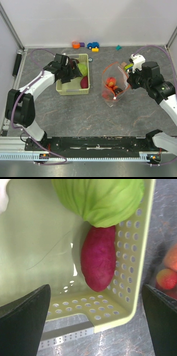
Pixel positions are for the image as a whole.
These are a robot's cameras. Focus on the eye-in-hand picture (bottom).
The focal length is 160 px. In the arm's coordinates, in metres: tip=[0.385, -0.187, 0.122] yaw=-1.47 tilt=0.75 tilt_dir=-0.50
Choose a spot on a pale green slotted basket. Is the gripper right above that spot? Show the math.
Pale green slotted basket: at (131, 300)
Spot straight below the gripper: (63, 262)
Gap right in the image ≈ 0.072 m
Gap up in the image ≈ -0.046 m
Image right, in the arm's axes = (cos(yaw), sin(yaw)) = (cos(-1.47), sin(-1.47)) = (0.101, -0.995)
Image up, in the arm's axes = (-sin(yaw), cos(yaw)) = (0.995, 0.101)
Move = gap right * image right + gap up * image up = 0.072 * (0.101, -0.995) + (-0.046) * (0.995, 0.101) = (-0.038, -0.076) m
Goal = tip + move = (0.385, -0.187) + (-0.038, -0.076) = (0.347, -0.263) m
Distance to move = sqrt((-0.038)^2 + (-0.076)^2) = 0.085 m
Lined up (within 0.02 m)? 0.085 >= 0.02, so no
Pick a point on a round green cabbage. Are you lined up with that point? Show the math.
Round green cabbage: at (101, 197)
Spot straight below the gripper: (63, 262)
Gap right in the image ≈ 0.011 m
Gap up in the image ≈ 0.080 m
Image right, in the arm's axes = (cos(yaw), sin(yaw)) = (cos(-1.47), sin(-1.47)) = (0.101, -0.995)
Image up, in the arm's axes = (-sin(yaw), cos(yaw)) = (0.995, 0.101)
Move = gap right * image right + gap up * image up = 0.011 * (0.101, -0.995) + 0.080 * (0.995, 0.101) = (0.081, -0.003) m
Goal = tip + move = (0.385, -0.187) + (0.081, -0.003) = (0.466, -0.190) m
Distance to move = sqrt(0.081^2 + (-0.003)^2) = 0.081 m
Lined up (within 0.02 m)? 0.081 >= 0.02, so no
